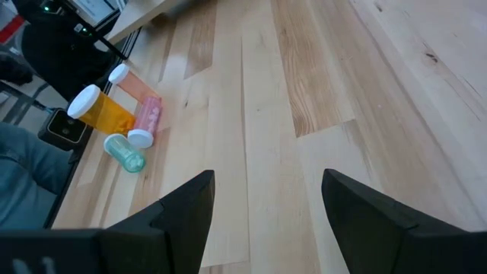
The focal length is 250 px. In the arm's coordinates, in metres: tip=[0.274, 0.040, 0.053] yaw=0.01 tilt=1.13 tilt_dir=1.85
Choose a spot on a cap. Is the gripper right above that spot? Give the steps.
Cap: at (84, 102)
Spot straight below the gripper: (311, 224)
Gap right in the image ≈ -0.211 m
Gap up in the image ≈ 0.149 m
Image right, in the arm's axes = (cos(yaw), sin(yaw)) = (cos(0.01), sin(0.01)) = (1.000, 0.010)
Image up, in the arm's axes = (-sin(yaw), cos(yaw)) = (-0.010, 1.000)
Move = gap right × image right + gap up × image up = -0.211 × (1.000, 0.010) + 0.149 × (-0.010, 1.000) = (-0.212, 0.147) m
Goal = tip + move = (0.274, 0.040) + (-0.212, 0.147) = (0.062, 0.187) m
Distance to move = √((-0.212)² + 0.147²) = 0.258 m
Lined up (within 0.02 m)? 0.258 ≥ 0.02, so no
